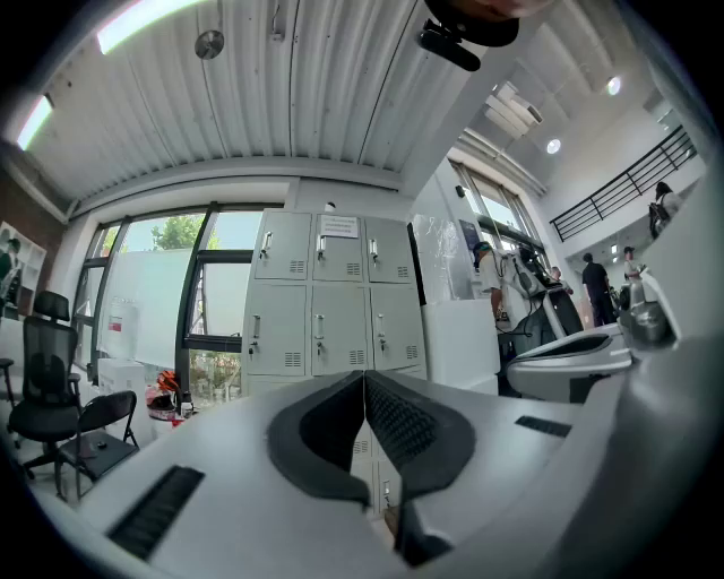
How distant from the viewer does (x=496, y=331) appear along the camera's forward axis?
0.946 m

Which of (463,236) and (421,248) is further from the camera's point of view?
(463,236)

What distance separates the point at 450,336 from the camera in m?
0.864

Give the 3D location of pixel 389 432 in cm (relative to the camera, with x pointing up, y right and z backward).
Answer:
(-7.7, 1.4, -7.4)

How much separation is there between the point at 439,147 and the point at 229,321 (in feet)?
8.272

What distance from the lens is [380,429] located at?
83 millimetres

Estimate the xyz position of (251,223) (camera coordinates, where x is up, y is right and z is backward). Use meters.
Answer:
(0.725, -1.233, -1.624)

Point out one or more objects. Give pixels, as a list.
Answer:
- ceiling (304, 91)
- tall window (170, 295)

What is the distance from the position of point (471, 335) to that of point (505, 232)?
3157mm

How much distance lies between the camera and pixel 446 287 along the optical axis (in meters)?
1.036

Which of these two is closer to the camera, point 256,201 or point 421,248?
point 421,248

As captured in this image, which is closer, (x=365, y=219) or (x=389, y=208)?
(x=365, y=219)

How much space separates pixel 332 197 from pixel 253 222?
3.025 feet

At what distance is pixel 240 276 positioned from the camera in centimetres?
146.2

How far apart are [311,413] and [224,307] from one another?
1849 mm

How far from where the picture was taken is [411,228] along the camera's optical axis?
110.8 centimetres

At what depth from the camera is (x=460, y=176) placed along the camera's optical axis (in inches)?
119.20

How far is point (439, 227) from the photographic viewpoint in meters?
1.188
